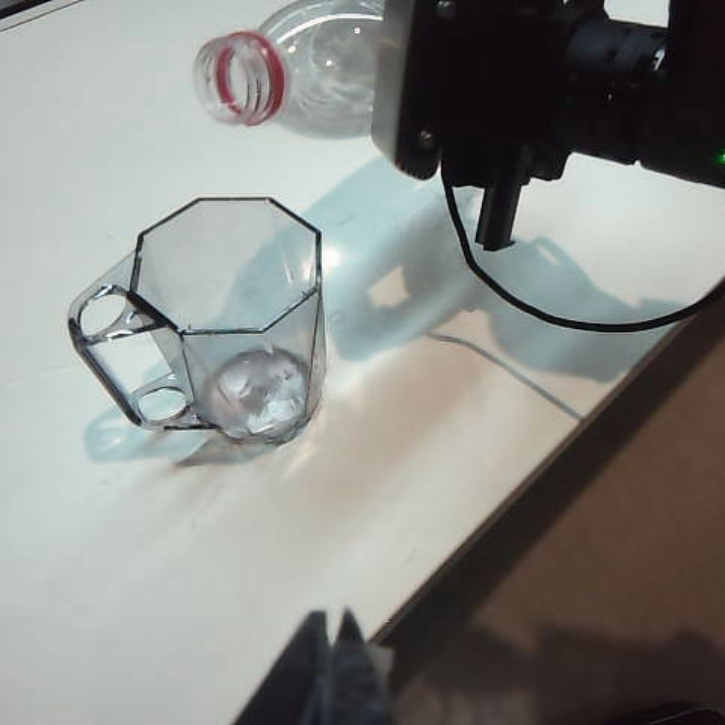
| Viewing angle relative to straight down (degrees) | 35° |
